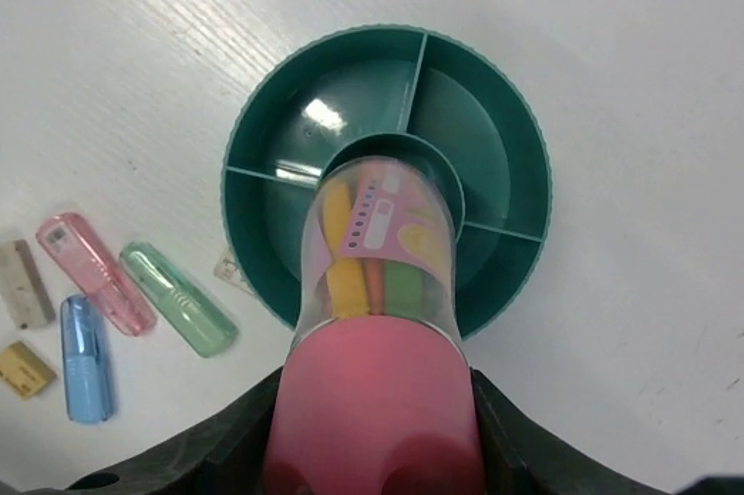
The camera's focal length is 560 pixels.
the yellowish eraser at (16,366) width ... 0.033 m
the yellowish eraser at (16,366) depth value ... 0.348 m
